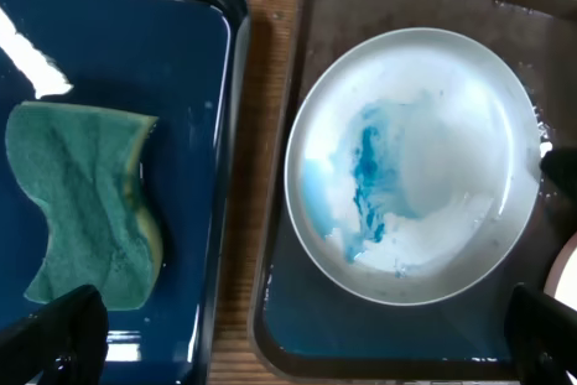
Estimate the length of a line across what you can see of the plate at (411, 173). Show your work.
Real span ≈ 18.7 cm
Edges: (412, 29), (412, 305)
Span in the image = 305 − 29 = 276 px
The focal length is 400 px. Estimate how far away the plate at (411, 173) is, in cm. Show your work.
Distance from the camera = focal length × real span / span in the image = 400 × 18.7 / 276 = 27.1 cm
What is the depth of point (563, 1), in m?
0.285
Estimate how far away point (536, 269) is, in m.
0.320
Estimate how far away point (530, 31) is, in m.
0.292
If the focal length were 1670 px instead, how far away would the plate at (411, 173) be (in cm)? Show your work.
Distance from the camera = focal length × real span / span in the image = 1670 × 18.7 / 276 = 113.1 cm
